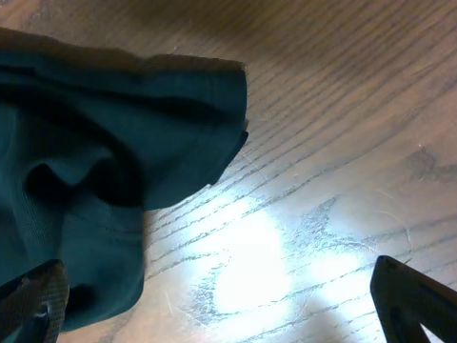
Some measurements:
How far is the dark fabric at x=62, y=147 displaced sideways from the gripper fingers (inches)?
left: 3.6 inches
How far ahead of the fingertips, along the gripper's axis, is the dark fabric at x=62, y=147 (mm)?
approximately 99 millimetres
